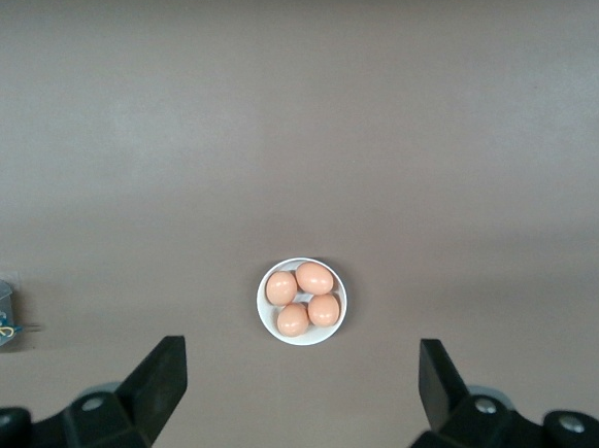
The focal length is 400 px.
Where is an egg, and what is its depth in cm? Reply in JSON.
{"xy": [314, 278], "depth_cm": 52.3}
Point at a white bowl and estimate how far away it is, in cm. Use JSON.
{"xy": [314, 335], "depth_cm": 53.4}
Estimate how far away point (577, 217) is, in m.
0.549
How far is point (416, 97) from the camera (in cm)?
54.1
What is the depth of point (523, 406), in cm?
57.5
